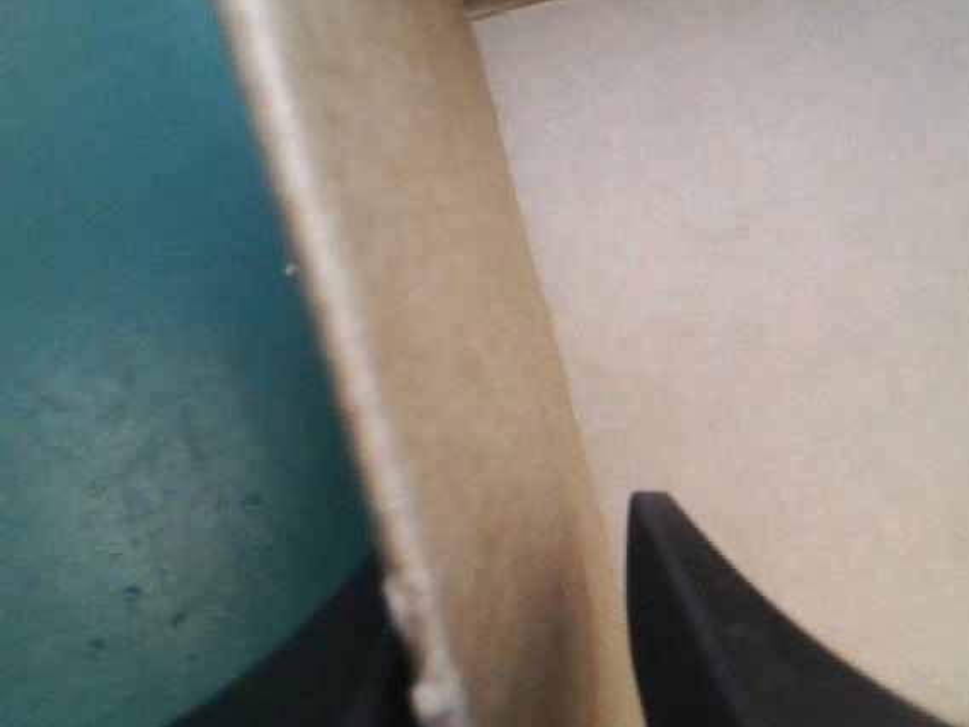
displacement to the box @ 728,240, fingertip origin, gripper axes Answer: Relative to the jaws and in their own frame, the box @ 728,240 is 3.6 cm to the right, 3.1 cm up and 6.1 cm forward.
